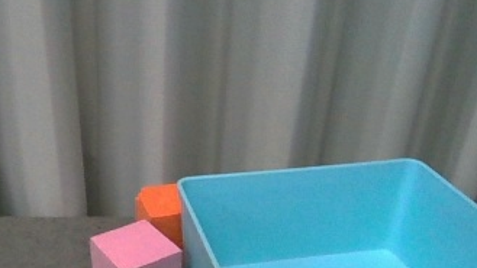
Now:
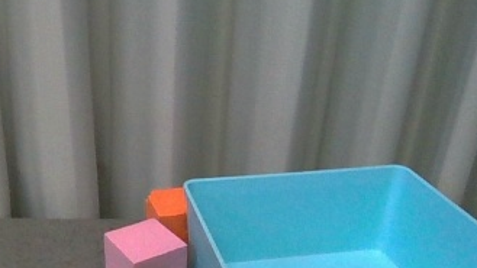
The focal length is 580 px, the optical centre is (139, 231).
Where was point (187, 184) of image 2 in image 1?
[181, 182]
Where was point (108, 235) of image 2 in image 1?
[94, 239]
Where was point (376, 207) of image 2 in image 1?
[385, 204]
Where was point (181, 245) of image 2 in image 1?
[175, 250]
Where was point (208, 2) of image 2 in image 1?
out of view
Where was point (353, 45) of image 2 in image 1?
[360, 26]
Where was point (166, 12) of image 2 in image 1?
out of view
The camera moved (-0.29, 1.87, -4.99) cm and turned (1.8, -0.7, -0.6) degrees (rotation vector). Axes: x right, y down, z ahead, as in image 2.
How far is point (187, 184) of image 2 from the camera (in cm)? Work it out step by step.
In image 1: (181, 182)
Lens distortion: small
With the camera's turn undone = (181, 182) rotated by (-1.8, 0.7, 0.6) degrees = (188, 201)
Shift in y = 201 − 184 = 17 px
Pixels from centre = 201 − 231 = -30 px
Depth = (focal length × move down − pixels from centre × move ahead) ÷ shift = (580 × 1.87 − (-30) × (-4.99)) ÷ 17 = (1084.6 − 149.7) ÷ 17 = 934.9 ÷ 17 = 55.0 cm
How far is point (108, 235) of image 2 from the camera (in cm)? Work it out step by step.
In image 1: (94, 239)
Lens distortion: small
With the camera's turn undone = (94, 239) rotated by (-1.8, 0.7, 0.6) degrees = (101, 257)
Shift in y = 257 − 235 = 22 px
Pixels from centre = 257 − 231 = 26 px
Depth = (focal length × move down − pixels from centre × move ahead) ÷ shift = (580 × 1.87 − 26 × (-4.99)) ÷ 22 = (1084.6 − (-129.74)) ÷ 22 = 1214.34 ÷ 22 = 55.2 cm
